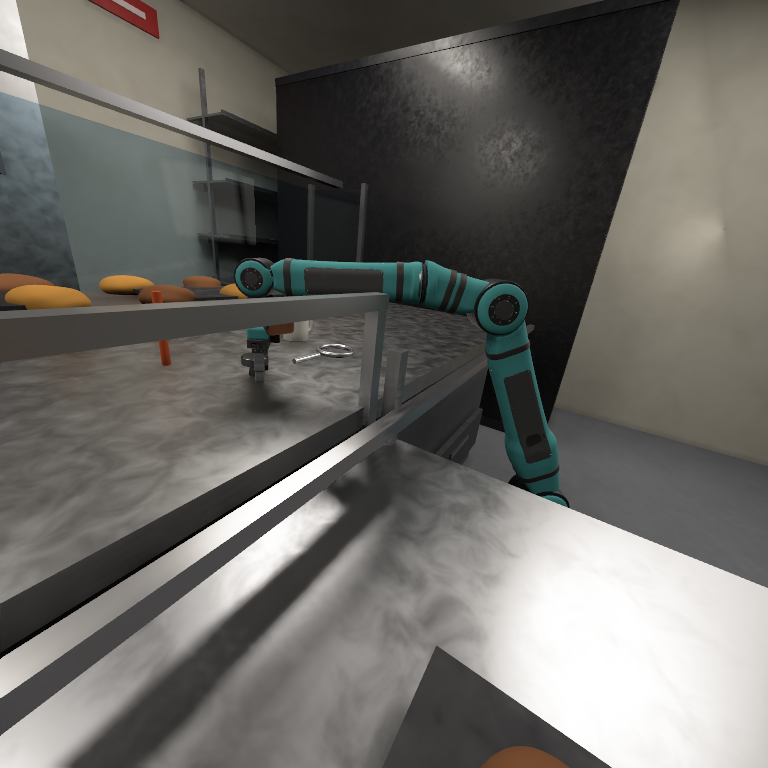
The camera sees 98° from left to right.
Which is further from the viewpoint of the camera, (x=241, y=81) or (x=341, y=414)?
(x=241, y=81)

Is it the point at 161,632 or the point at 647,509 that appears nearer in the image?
the point at 161,632

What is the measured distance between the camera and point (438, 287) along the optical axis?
0.719 metres

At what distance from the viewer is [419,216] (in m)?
2.680

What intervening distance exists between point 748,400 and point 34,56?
19.300 ft

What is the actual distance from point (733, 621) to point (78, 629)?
2.251 feet

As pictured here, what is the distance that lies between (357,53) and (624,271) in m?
3.392

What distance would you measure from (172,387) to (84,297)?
0.593 m

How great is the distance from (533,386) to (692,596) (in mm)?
465

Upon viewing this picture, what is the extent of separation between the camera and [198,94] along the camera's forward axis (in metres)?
3.172

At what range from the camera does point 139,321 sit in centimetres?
29.7

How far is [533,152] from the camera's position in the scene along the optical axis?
7.130 feet

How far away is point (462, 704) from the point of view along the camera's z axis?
260 millimetres

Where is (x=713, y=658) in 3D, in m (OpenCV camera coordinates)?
(0.361, 0.300, 0.360)

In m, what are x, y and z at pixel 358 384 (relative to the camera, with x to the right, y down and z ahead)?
(-0.065, 0.001, 0.836)

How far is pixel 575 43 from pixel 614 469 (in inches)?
107.06

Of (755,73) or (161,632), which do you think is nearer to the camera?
(161,632)

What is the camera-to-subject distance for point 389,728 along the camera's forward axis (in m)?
0.280

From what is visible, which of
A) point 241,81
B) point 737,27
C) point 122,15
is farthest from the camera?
point 241,81

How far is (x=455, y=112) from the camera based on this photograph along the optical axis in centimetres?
235.4

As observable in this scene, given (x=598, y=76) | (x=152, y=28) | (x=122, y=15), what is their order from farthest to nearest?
(x=152, y=28), (x=122, y=15), (x=598, y=76)

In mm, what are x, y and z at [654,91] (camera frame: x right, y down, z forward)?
(2035, -2200, 2473)

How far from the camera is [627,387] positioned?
9.954 feet
